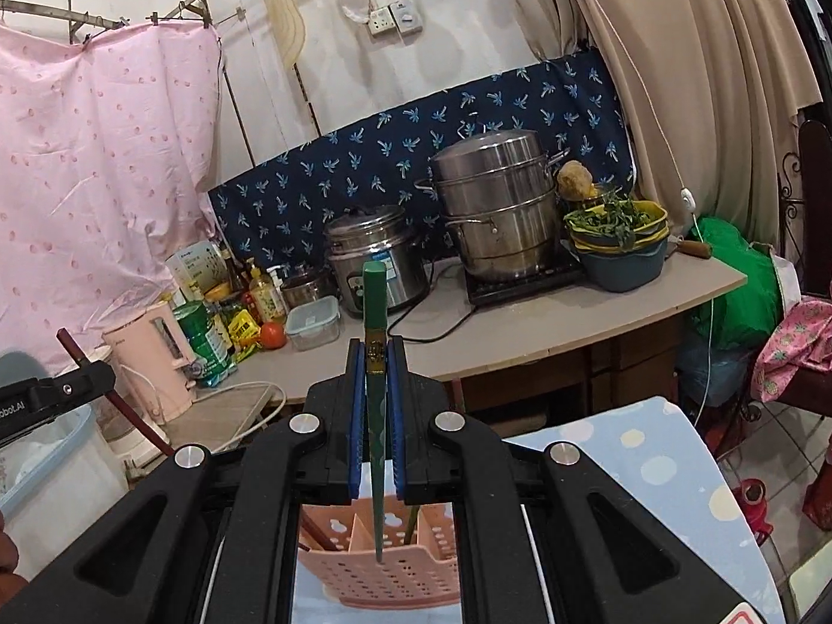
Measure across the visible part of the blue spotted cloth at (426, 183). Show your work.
Actual size ≈ 51.2 cm
Edge pixels: (399, 106), (451, 254)
Size in pixels = √((451 - 399)² + (254 - 106)²) = 157 px
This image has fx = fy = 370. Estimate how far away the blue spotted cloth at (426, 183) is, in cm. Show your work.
Distance = focal length · actual size / size in pixels = 370 · 51.2 / 157 = 120.7 cm
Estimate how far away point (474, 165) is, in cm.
75.3
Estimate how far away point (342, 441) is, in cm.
7.5
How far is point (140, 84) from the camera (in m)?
0.929
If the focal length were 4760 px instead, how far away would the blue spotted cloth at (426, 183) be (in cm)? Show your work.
Distance = focal length · actual size / size in pixels = 4760 · 51.2 / 157 = 1552.3 cm
